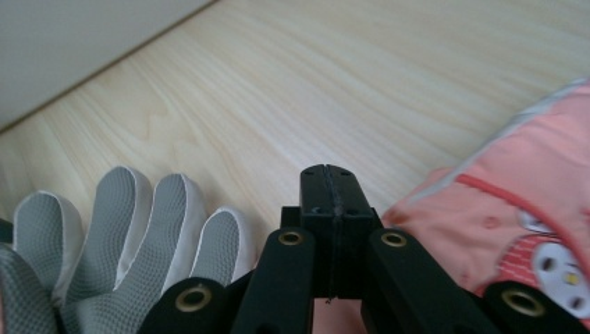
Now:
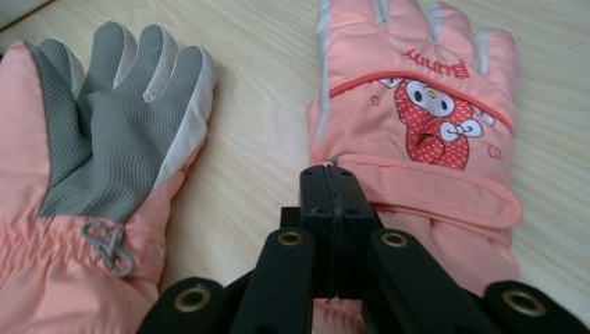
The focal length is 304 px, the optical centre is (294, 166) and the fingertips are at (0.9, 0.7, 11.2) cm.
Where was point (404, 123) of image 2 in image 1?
out of view
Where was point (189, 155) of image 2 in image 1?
out of view
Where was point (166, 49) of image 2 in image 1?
[189, 212]
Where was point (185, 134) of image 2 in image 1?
out of view
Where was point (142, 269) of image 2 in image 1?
out of view
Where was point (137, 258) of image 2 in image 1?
out of view
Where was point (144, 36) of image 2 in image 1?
[161, 193]
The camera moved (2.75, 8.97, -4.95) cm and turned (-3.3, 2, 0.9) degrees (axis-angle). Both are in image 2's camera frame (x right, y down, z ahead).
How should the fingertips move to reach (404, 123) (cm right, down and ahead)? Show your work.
Same point in image 1: out of view, so can't triangulate
Depth by eye ≈ 12.9 cm
Right of the camera = (x − centre x) × depth ÷ focal length = (404 − 294) × 12.9 ÷ 304 = 4.7 cm
Down from the camera = (y − centre y) × depth ÷ focal length = (123 − 166) × 12.9 ÷ 304 = -1.8 cm
From the fingertips = (right, down, depth) − fingertips = (4.7, -1.8, 12.9) − (0.9, 0.7, 11.2) = (3.8, -2.5, 1.7) cm
If I closed now, would that point be between the fingertips? no
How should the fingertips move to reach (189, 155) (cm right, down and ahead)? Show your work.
Same point in image 1: out of view, so can't triangulate
Depth by eye ≈ 16.2 cm
Right of the camera = (x − centre x) × depth ÷ focal length = (189 − 294) × 16.2 ÷ 304 = -5.6 cm
Down from the camera = (y − centre y) × depth ÷ focal length = (155 − 166) × 16.2 ÷ 304 = -0.6 cm
From the fingertips = (right, down, depth) − fingertips = (-5.6, -0.6, 16.2) − (0.9, 0.7, 11.2) = (-6.5, -1.3, 5.0) cm
If I closed now, would that point be between the fingertips? no
